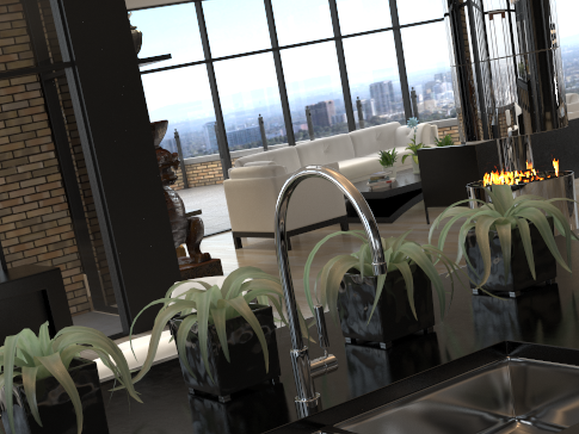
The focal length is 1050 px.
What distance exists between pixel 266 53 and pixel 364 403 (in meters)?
11.9

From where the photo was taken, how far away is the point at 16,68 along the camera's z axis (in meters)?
7.52

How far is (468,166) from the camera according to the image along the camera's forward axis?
10.1 meters

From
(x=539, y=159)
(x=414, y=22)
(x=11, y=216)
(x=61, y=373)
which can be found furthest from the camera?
(x=414, y=22)

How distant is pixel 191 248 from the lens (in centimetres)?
894

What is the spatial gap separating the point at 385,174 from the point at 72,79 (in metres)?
4.55

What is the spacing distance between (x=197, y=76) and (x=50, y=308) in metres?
6.51

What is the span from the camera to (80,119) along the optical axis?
7782 millimetres

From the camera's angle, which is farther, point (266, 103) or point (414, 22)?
point (414, 22)

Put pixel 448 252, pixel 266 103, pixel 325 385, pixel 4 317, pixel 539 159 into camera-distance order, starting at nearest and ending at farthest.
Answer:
pixel 325 385
pixel 4 317
pixel 448 252
pixel 539 159
pixel 266 103

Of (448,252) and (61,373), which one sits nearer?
(61,373)

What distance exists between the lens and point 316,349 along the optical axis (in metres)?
2.21

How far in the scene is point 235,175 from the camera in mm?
11228

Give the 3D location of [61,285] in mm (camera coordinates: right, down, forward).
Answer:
(-1496, 445, 6856)

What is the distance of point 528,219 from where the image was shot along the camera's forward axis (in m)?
2.50

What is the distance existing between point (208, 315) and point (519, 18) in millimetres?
6755

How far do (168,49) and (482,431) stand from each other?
1109cm

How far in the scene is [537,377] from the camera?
1986 millimetres

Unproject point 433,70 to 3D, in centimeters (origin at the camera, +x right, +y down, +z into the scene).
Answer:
(196, -196, 1503)

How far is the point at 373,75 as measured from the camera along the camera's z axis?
47.3 feet

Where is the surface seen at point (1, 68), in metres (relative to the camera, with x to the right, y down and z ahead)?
(-2.01, -1.03, 7.46)

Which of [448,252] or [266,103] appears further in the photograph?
[266,103]

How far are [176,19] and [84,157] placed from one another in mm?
5282
